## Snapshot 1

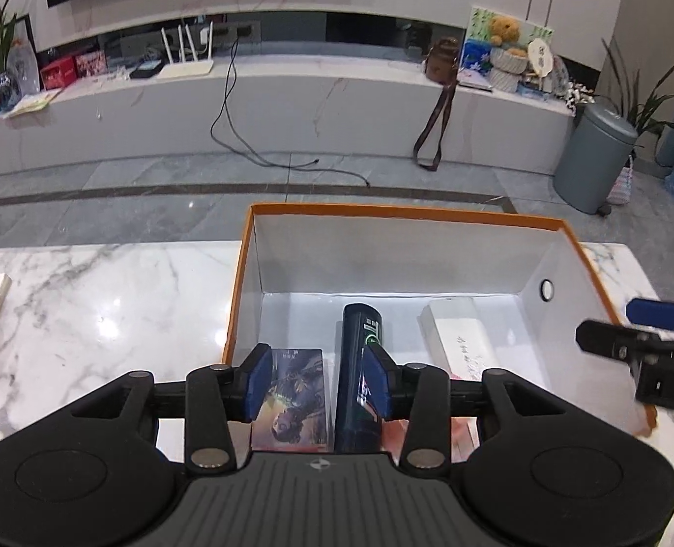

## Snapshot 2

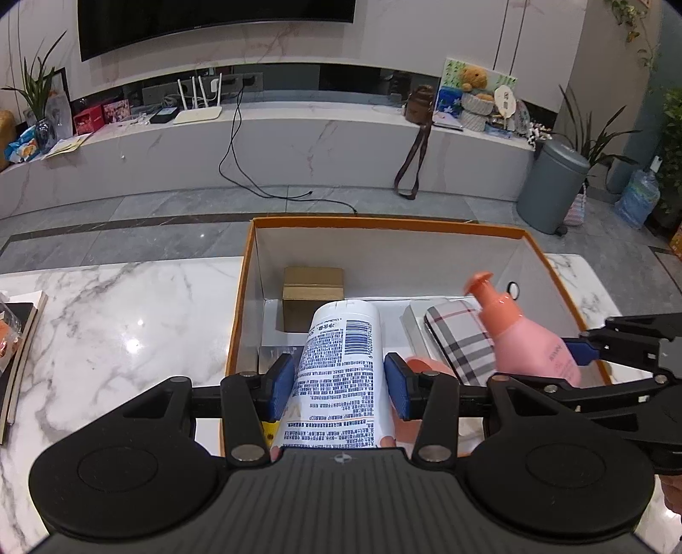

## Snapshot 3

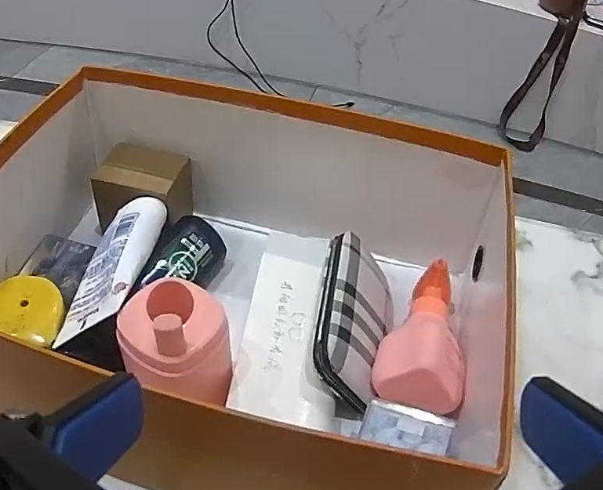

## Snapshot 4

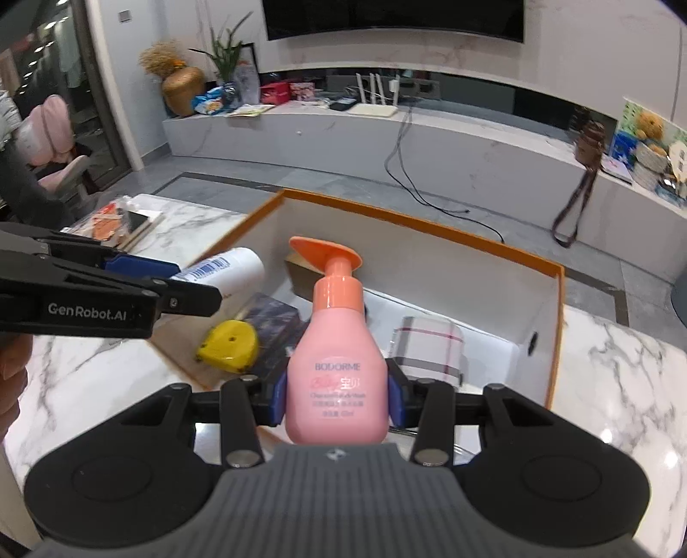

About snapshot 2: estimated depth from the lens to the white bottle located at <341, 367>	136mm.
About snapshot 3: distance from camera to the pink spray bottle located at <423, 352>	297mm.
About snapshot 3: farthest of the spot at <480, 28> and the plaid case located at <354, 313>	The spot at <480, 28>.
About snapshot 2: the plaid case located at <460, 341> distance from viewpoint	276mm.
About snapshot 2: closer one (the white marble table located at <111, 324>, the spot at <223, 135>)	The white marble table located at <111, 324>.
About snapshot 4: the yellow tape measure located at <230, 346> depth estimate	278mm.
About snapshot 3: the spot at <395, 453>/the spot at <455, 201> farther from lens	The spot at <455, 201>.
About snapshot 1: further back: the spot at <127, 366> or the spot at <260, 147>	The spot at <260, 147>.
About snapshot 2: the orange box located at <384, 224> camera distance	288mm.
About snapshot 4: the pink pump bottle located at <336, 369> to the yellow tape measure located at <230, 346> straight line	193mm.
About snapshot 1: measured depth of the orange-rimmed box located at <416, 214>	288mm.
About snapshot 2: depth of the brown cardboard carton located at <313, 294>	290mm.
